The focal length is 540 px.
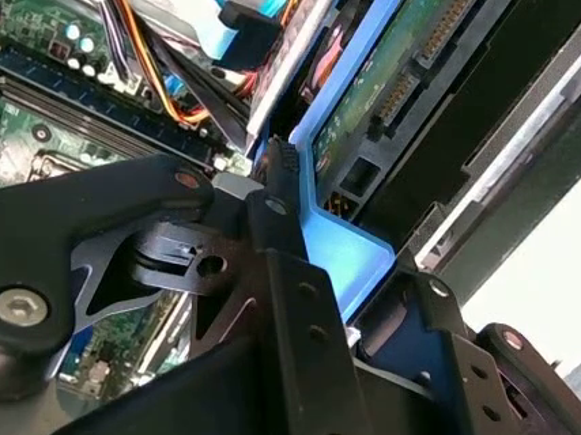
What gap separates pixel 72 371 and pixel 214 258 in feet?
1.15

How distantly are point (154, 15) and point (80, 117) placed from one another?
74 mm

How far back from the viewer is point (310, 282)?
0.09m

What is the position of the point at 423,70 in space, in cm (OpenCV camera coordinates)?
(3.2, -3.5, 12.8)

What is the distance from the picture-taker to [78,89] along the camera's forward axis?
0.31 meters

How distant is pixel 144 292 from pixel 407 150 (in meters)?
0.07

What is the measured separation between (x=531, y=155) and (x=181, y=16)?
223mm

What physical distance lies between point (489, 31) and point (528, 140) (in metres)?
0.07

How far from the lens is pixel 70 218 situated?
0.274 ft

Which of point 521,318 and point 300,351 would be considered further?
point 521,318

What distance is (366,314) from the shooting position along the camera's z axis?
0.13 metres

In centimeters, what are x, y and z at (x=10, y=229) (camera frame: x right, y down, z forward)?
(-4.0, 0.2, 7.6)

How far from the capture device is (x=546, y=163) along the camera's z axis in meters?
0.18

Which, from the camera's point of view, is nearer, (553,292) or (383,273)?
(383,273)

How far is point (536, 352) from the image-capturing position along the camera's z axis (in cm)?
11.4

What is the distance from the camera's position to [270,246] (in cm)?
10.1

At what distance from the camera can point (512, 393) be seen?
0.354 feet

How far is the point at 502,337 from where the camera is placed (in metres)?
0.12

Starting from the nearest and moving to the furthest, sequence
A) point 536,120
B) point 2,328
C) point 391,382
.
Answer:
point 2,328
point 391,382
point 536,120

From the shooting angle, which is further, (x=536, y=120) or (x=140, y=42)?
(x=140, y=42)

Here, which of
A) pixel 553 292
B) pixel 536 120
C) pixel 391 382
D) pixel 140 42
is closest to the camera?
pixel 391 382

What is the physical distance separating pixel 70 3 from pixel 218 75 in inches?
4.01

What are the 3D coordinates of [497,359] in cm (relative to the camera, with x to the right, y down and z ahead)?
(4.3, 2.9, 11.0)
